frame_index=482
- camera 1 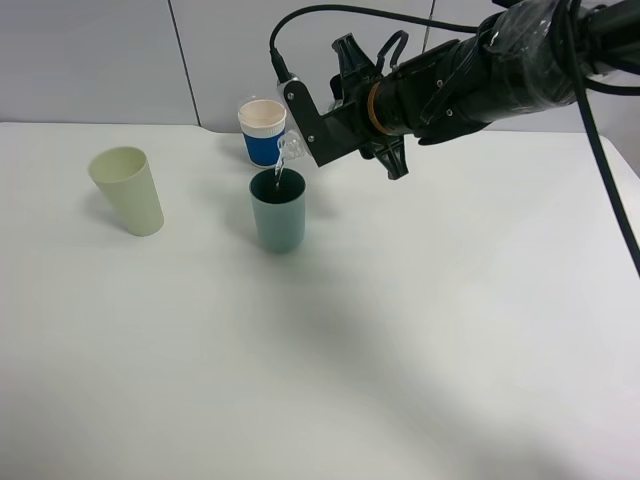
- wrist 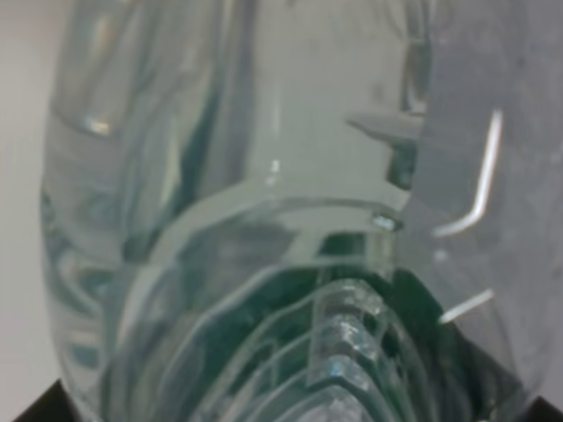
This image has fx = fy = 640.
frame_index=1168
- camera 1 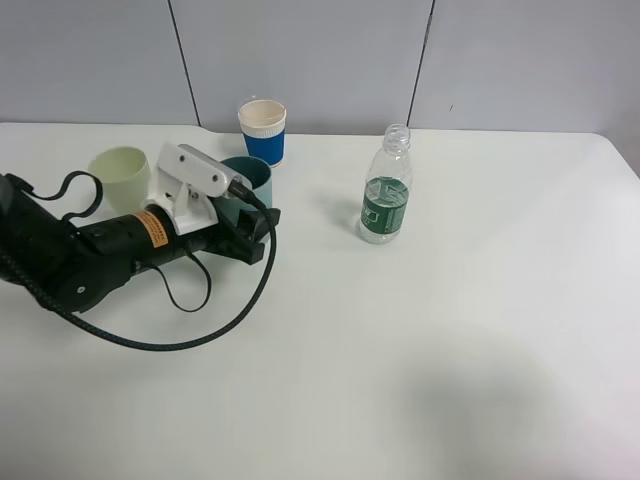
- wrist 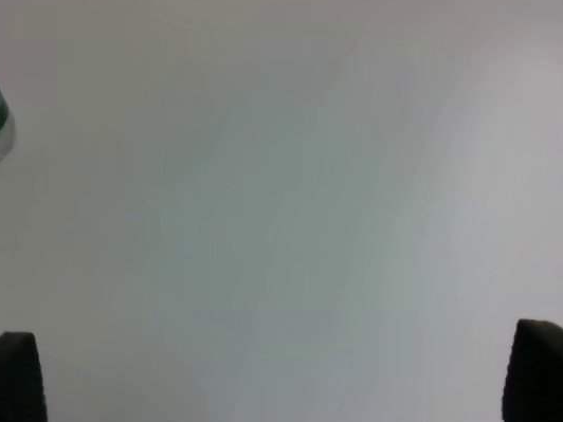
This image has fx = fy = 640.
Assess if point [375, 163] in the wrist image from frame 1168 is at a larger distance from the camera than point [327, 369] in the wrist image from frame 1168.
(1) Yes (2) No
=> (1)
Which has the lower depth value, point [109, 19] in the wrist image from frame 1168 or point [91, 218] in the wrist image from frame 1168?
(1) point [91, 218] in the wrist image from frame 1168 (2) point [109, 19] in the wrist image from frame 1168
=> (1)
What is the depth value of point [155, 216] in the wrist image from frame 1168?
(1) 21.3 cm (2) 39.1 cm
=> (2)
